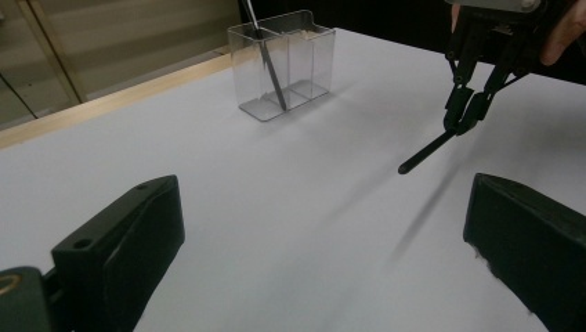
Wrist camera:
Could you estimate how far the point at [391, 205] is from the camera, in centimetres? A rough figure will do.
27
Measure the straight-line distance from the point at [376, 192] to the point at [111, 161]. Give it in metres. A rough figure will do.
0.27
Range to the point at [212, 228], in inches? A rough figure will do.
10
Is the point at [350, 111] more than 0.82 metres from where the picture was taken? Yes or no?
No
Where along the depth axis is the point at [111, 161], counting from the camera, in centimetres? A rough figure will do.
31
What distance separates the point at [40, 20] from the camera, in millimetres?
1085
